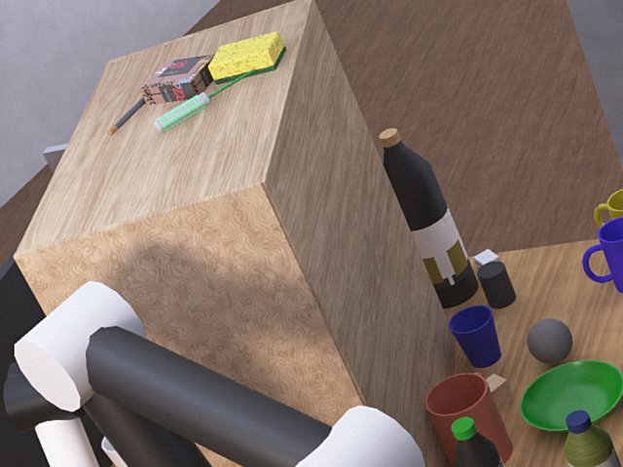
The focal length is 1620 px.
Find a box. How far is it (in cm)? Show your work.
Pixel: (178, 80)
Opposite edges: (144, 85), (211, 75)
Apparent size = sqrt((211 - 144)**2 + (85 - 75)**2) = 68 px
Real size ~ 9.1 cm
Depth = focal length * real size / apparent size = 1620 * 9.1 / 68 = 216.8 cm
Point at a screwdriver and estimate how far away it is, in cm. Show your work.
Pixel: (189, 108)
Opposite edges: (155, 128), (254, 69)
Apparent size = sqrt((254 - 155)**2 + (128 - 69)**2) = 115 px
Real size ~ 15.2 cm
Depth = focal length * real size / apparent size = 1620 * 15.2 / 115 = 214.1 cm
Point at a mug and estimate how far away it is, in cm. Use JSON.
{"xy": [466, 403], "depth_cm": 227.5}
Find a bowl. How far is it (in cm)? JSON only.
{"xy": [571, 394], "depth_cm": 229.9}
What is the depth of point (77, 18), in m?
6.412
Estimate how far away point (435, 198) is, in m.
2.533
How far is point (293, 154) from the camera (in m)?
1.950
